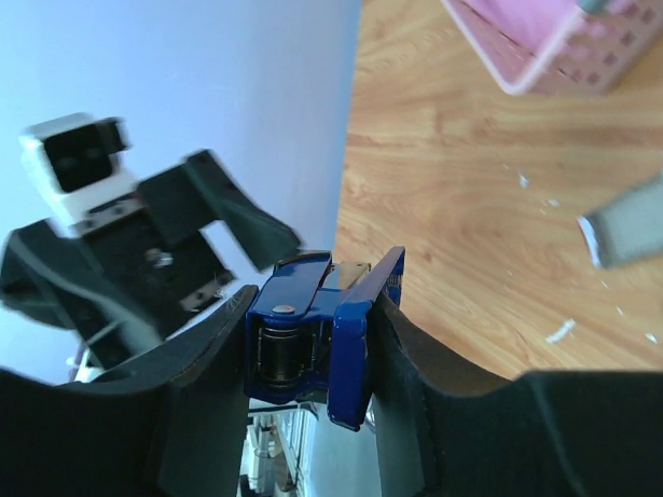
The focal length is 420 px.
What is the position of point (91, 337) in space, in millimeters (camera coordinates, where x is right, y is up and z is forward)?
(-140, -52, 242)

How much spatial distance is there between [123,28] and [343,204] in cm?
48.2

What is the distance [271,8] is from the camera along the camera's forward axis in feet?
2.44

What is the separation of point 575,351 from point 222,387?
1.054ft

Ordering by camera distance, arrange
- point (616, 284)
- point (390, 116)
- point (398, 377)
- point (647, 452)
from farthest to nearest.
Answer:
point (390, 116)
point (616, 284)
point (398, 377)
point (647, 452)

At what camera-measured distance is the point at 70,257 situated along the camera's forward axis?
0.24 meters

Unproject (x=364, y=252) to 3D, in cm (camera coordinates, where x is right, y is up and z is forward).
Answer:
(5.7, -0.7, 71.7)

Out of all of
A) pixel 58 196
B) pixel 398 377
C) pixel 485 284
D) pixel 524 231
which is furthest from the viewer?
pixel 485 284

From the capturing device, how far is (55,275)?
9.04 inches

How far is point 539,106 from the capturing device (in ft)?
1.20

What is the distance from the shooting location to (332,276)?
15.5 cm

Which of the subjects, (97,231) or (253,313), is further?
(97,231)

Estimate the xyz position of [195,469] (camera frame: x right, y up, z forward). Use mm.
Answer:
(-25, -41, 78)

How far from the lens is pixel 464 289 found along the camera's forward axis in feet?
1.51

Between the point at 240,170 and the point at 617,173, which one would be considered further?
the point at 240,170

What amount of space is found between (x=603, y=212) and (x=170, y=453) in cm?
33.4

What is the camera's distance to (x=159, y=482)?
6.6 cm

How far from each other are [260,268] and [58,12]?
64.8 cm

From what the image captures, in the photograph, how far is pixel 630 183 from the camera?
0.948 feet

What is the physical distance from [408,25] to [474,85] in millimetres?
209

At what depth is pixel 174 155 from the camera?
29.81 inches

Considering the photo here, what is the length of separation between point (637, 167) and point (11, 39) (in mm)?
834
